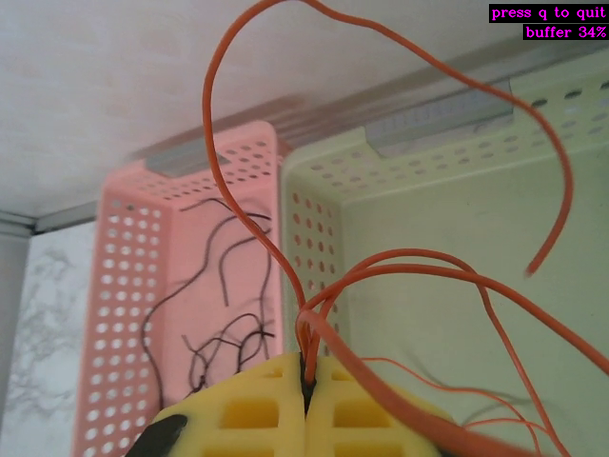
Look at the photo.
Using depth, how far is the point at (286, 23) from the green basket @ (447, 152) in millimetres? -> 127 mm
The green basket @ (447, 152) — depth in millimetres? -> 242 mm
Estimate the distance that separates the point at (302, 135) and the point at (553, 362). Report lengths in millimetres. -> 265 mm
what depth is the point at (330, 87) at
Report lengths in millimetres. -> 285 mm
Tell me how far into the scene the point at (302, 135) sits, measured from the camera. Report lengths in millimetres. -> 358 mm
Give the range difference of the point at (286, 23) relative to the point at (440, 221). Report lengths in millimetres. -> -51 mm
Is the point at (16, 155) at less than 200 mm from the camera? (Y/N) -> N
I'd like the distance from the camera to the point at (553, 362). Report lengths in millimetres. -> 222 mm
